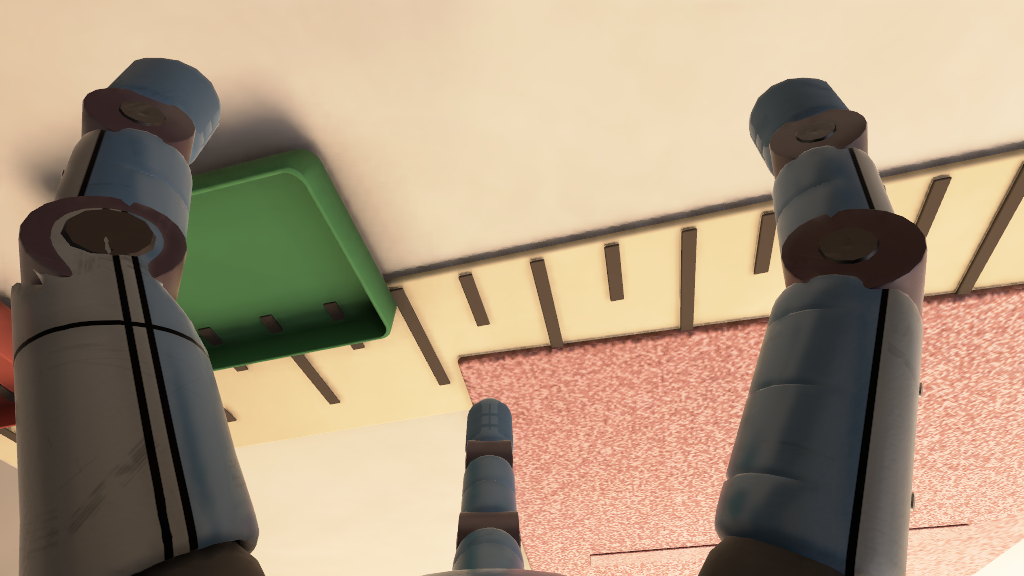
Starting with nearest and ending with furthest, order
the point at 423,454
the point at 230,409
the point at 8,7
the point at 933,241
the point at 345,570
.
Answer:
the point at 8,7
the point at 933,241
the point at 230,409
the point at 423,454
the point at 345,570

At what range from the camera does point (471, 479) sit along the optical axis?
150 millimetres

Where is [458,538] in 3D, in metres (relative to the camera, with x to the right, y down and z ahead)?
(-0.015, 0.070, 0.127)

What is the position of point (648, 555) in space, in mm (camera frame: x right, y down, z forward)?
(189, 371, 632)

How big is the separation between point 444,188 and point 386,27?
0.091 m

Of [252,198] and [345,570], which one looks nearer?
[252,198]

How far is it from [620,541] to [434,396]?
379 mm

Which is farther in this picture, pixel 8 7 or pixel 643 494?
pixel 643 494

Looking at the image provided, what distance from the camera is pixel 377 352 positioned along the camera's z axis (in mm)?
366

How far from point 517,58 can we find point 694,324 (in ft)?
0.774

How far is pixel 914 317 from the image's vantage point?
0.061 metres

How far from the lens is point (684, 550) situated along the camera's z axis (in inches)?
24.58

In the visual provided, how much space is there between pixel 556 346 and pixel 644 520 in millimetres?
341

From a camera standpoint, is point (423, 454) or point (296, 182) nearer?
point (296, 182)

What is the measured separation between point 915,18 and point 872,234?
25.8cm

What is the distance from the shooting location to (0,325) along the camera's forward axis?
12.49 inches

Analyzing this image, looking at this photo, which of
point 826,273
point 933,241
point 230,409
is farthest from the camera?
point 230,409

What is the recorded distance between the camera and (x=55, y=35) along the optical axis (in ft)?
0.735

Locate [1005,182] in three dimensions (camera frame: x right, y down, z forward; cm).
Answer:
(30.8, -6.6, 28.4)

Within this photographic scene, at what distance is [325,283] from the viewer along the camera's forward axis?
0.318 metres

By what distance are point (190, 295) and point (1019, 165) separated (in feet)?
1.781

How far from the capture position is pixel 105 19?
22.0 cm

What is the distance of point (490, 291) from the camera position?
0.328 metres
